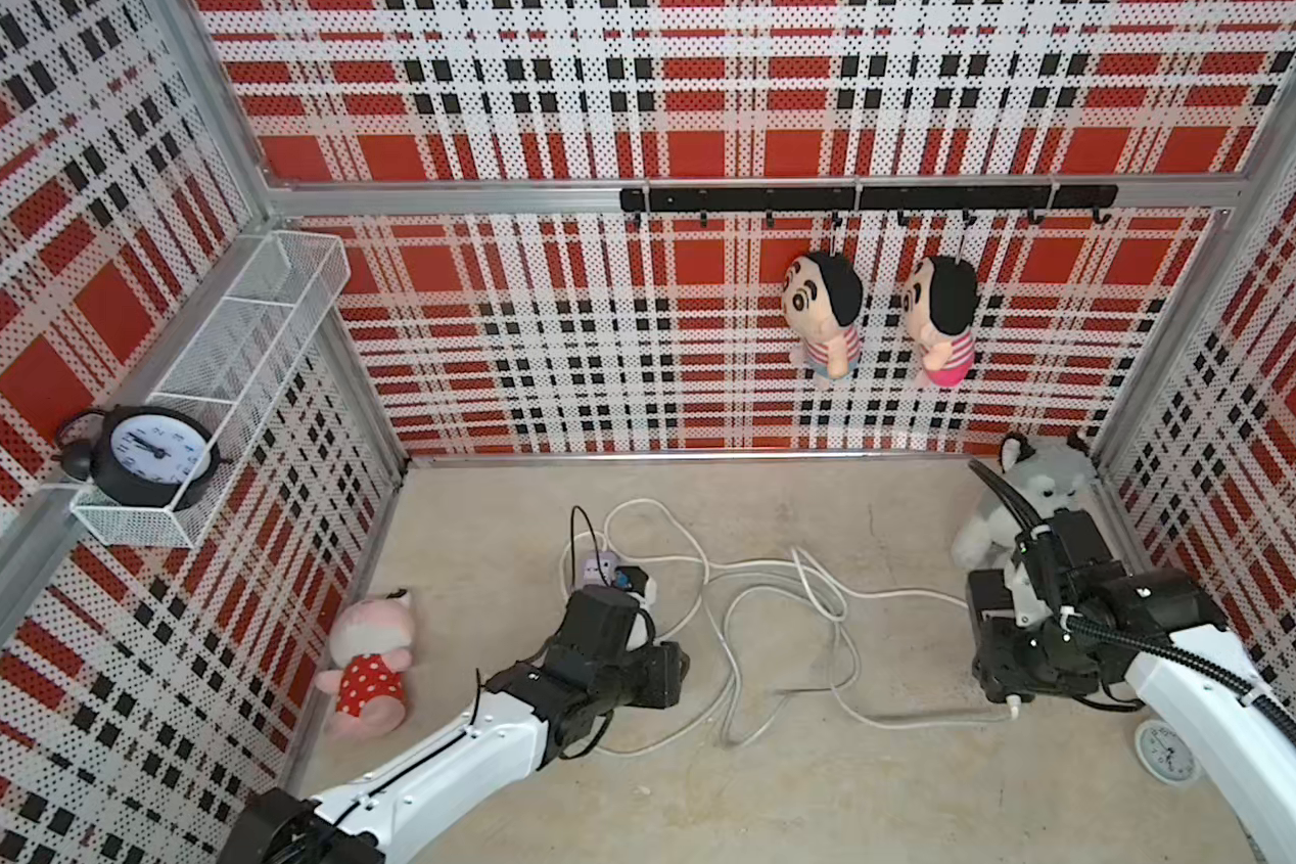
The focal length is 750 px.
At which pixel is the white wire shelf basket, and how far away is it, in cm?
(281, 304), 80.4 cm
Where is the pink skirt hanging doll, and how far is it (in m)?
(940, 303), 0.942 m
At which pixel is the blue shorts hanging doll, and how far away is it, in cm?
(822, 296), 92.6 cm
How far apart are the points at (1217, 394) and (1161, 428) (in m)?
0.137
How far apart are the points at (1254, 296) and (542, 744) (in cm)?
99.6
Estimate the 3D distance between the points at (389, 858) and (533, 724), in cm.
16.4
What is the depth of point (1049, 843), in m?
0.861
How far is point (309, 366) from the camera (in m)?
1.044
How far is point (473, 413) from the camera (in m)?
1.217
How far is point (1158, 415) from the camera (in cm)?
114.1
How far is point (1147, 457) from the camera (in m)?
1.174
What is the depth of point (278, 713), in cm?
95.5
